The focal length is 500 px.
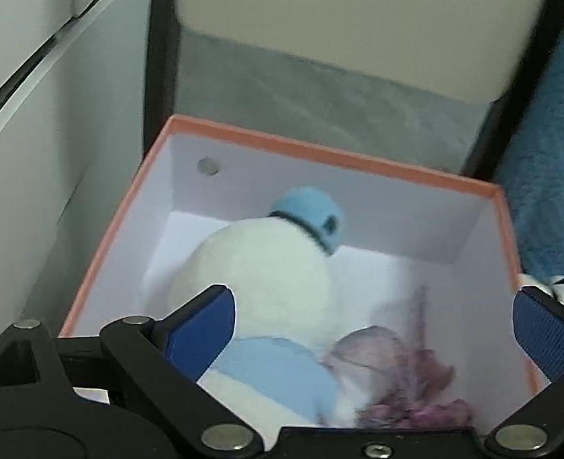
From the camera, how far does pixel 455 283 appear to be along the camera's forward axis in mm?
477

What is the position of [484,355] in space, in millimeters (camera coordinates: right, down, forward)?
(164, 111, 388)

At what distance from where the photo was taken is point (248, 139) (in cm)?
43.8

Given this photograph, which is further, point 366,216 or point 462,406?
point 366,216

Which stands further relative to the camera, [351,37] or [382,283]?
[382,283]

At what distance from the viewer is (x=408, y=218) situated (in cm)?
46.8

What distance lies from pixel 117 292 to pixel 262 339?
0.442 ft

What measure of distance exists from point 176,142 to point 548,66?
13.41 inches

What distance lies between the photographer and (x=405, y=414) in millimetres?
370

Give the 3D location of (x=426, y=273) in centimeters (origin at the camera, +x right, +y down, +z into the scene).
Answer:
(14.4, 4.6, 49.1)

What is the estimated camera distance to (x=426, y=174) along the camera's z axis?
0.43m

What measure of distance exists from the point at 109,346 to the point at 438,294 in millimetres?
423

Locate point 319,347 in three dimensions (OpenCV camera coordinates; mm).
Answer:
(24, 85, 354)

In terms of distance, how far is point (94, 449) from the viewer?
0.198ft

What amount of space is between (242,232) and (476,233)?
229 mm

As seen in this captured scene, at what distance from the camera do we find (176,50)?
44.4 centimetres

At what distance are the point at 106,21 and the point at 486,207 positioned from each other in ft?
1.74

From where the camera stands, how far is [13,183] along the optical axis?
0.47m

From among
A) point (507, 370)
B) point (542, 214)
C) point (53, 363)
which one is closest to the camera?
point (53, 363)

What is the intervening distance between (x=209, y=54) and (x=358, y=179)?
189mm

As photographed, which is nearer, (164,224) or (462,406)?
(462,406)

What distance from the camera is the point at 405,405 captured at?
0.38 m

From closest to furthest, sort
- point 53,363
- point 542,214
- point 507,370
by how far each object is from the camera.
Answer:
point 53,363 → point 507,370 → point 542,214
